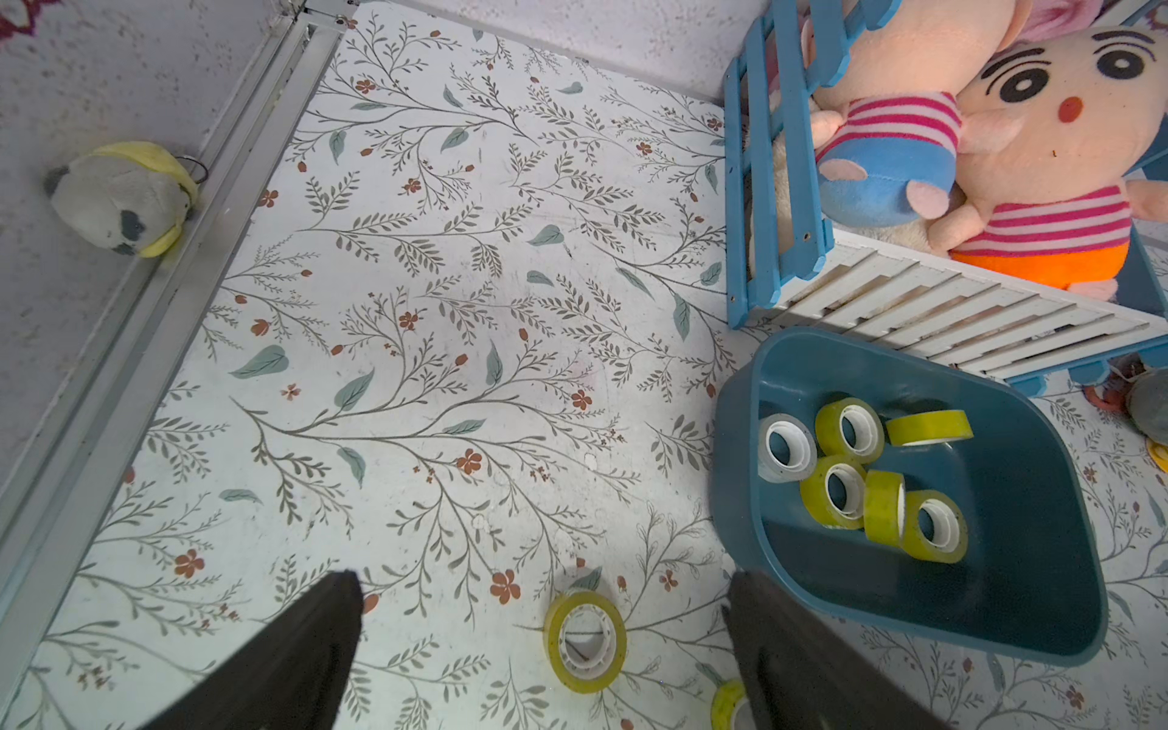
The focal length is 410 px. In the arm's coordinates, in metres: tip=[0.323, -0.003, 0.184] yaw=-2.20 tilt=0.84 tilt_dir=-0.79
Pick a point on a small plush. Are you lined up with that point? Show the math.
Small plush: pixel (123, 193)
Spot straight below the gripper: (508, 550)
Error right in the picture: about -0.257 m
Error up in the picture: about 0.205 m
Picture right, in the arm's axes = (cos(yaw), sin(yaw)) = (cos(-2.20), sin(-2.20)) = (-0.589, -0.808)
Picture up, in the arm's axes = (-sin(yaw), cos(yaw)) = (0.808, -0.589)
Move = error right * picture right + error up * picture up = -0.257 * (-0.589, -0.808) + 0.205 * (0.808, -0.589) = (0.317, 0.087) m
New position = tip + move = (0.323, -0.003) + (0.317, 0.087) = (0.640, 0.084) m
Distance to move = sqrt(0.317^2 + 0.087^2) = 0.329 m
Lined up (within 0.02 m)? 0.329 >= 0.02, so no
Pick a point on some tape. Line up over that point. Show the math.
Tape: pixel (849, 409)
Spot straight below the gripper: (508, 550)
Error right in the picture: about 0.266 m
Error up in the picture: about 0.092 m
Picture right, in the arm's axes = (cos(yaw), sin(yaw)) = (cos(-2.20), sin(-2.20)) = (-0.589, -0.808)
Picture up, in the arm's axes = (-sin(yaw), cos(yaw)) = (0.808, -0.589)
Move = error right * picture right + error up * picture up = 0.266 * (-0.589, -0.808) + 0.092 * (0.808, -0.589) = (-0.082, -0.269) m
New position = tip + move = (0.323, -0.003) + (-0.082, -0.269) = (0.241, -0.272) m
Distance to move = sqrt((-0.082)^2 + (-0.269)^2) = 0.281 m
Lined up to begin with (within 0.02 m)? 0.281 >= 0.02, so no
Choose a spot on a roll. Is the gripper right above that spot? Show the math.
Roll: pixel (792, 469)
Spot straight below the gripper: (508, 550)
Error right in the picture: about 0.203 m
Error up in the picture: about 0.048 m
Picture right, in the arm's axes = (cos(yaw), sin(yaw)) = (cos(-2.20), sin(-2.20)) = (-0.589, -0.808)
Picture up, in the arm's axes = (-sin(yaw), cos(yaw)) = (0.808, -0.589)
Move = error right * picture right + error up * picture up = 0.203 * (-0.589, -0.808) + 0.048 * (0.808, -0.589) = (-0.081, -0.192) m
New position = tip + move = (0.323, -0.003) + (-0.081, -0.192) = (0.242, -0.195) m
Distance to move = sqrt((-0.081)^2 + (-0.192)^2) = 0.208 m
Lined up (within 0.02 m)? 0.208 >= 0.02, so no
